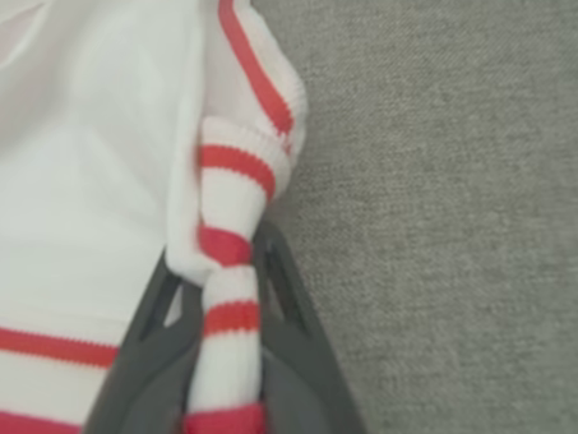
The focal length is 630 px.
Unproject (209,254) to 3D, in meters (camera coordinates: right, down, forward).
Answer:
(-0.011, 0.005, 0.085)

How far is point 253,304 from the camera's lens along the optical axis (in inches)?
3.12

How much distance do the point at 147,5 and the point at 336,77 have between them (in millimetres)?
43

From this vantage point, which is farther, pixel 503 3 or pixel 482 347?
pixel 503 3

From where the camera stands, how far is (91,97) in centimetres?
12.4

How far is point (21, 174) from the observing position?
12.6 cm

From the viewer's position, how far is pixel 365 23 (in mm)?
142

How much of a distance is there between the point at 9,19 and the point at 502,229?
0.116 meters

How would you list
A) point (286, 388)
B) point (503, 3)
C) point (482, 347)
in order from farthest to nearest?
point (503, 3) → point (482, 347) → point (286, 388)

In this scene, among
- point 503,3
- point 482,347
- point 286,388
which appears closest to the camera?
point 286,388

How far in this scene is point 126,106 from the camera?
11.6cm

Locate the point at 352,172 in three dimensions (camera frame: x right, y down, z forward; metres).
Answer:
(0.012, -0.009, 0.126)

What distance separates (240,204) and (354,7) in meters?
0.076

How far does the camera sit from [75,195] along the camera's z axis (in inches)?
4.75

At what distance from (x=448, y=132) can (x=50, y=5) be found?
0.087 meters

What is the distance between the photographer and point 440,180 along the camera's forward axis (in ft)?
0.402

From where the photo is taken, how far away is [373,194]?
12.4 centimetres

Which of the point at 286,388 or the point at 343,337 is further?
the point at 343,337

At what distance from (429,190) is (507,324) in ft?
0.087

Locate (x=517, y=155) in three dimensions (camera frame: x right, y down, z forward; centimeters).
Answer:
(4.2, -1.2, 12.2)

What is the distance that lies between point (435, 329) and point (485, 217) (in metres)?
0.022

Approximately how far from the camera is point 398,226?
12.0 cm

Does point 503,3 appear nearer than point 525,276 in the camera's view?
No
